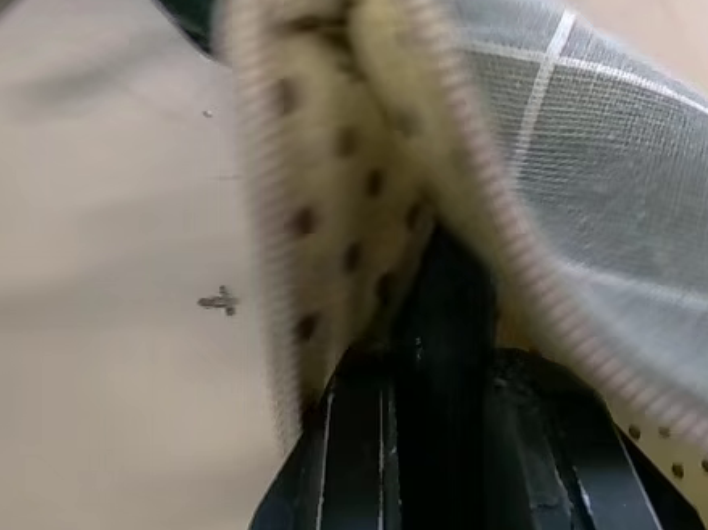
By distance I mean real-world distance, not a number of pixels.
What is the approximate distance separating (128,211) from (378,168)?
0.101 metres

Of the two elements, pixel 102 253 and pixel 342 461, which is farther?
pixel 102 253

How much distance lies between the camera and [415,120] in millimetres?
64

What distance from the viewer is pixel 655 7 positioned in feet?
0.728

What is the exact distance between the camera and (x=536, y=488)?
0.061m

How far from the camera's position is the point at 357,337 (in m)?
0.082

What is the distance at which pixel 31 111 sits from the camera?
6.27 inches

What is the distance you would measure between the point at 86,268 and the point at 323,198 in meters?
0.100

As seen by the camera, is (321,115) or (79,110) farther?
(79,110)

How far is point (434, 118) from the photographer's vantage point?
0.206ft

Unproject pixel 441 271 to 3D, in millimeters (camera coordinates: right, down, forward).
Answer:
(11, 1, 83)

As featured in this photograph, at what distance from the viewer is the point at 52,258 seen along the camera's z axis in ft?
0.482

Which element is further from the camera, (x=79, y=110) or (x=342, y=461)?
(x=79, y=110)

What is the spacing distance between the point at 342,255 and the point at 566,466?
0.107 feet

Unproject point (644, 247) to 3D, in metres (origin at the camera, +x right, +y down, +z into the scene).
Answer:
(0.035, -0.002, 0.076)

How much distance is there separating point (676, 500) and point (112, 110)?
0.496 feet

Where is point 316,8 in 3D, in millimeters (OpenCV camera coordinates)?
(-4, -25, 65)

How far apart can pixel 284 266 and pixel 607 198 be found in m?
0.041

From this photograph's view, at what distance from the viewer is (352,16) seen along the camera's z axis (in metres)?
0.067

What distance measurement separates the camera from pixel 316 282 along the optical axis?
0.232 feet
